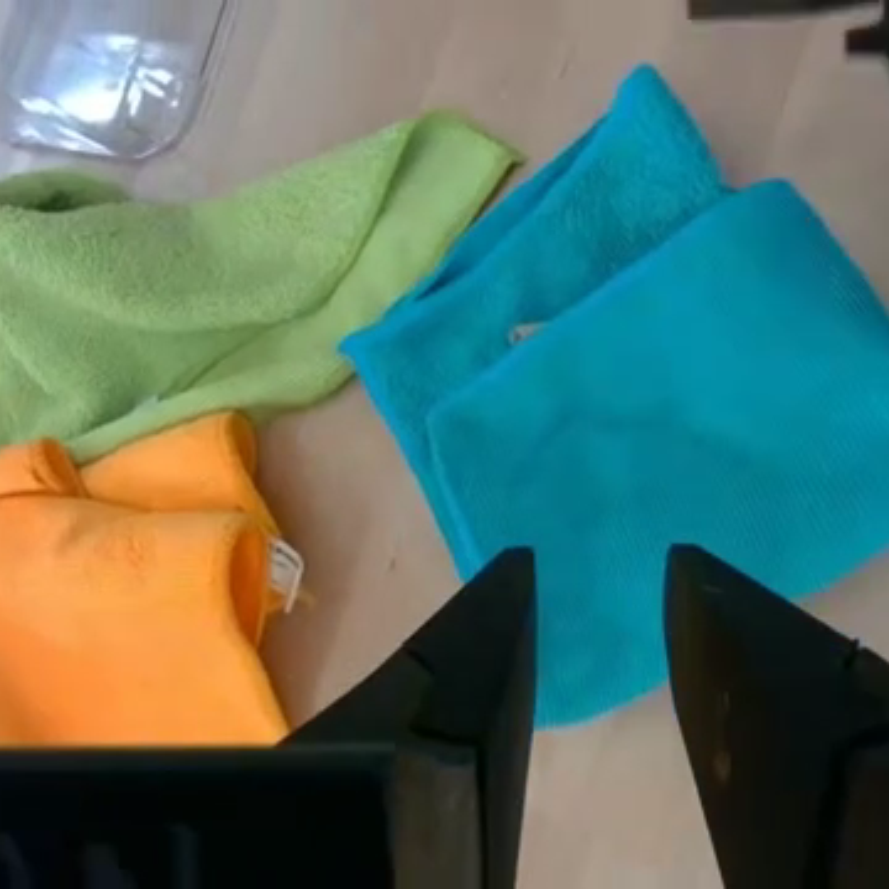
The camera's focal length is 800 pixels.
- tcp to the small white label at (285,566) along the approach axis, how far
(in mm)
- 160 millimetres forward.
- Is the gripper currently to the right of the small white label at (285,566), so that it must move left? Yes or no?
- Yes
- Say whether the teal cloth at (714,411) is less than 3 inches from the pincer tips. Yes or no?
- No
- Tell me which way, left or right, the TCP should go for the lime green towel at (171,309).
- Left, as far as I can tell.
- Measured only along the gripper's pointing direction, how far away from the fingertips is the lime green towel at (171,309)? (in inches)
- Approximately 9 inches.
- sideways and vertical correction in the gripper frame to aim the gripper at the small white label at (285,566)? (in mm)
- It's 96 millimetres left and 82 millimetres down in the gripper's frame.
